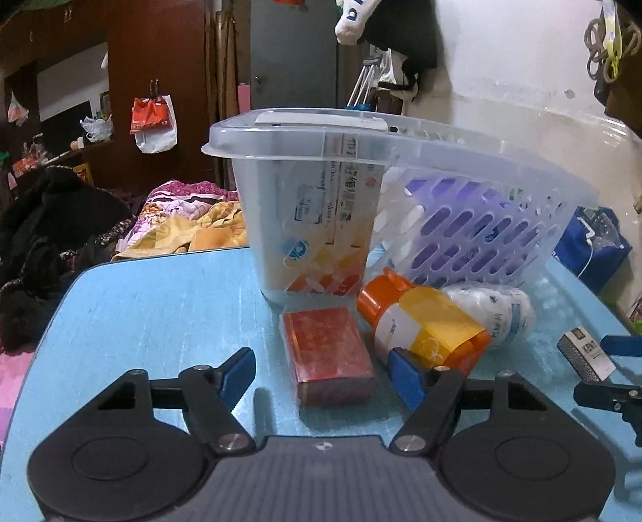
Please check if the red box's width goes beyond 71 millimetres. No.
What distance separates the dark wardrobe from the camera? Around 1417 millimetres.
between the orange bottle seen at <421, 320> and the white bottle seen at <498, 310> which is further from camera The white bottle.
Could you check which is nearer to the camera, the red box or the blue table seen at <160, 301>? The red box.
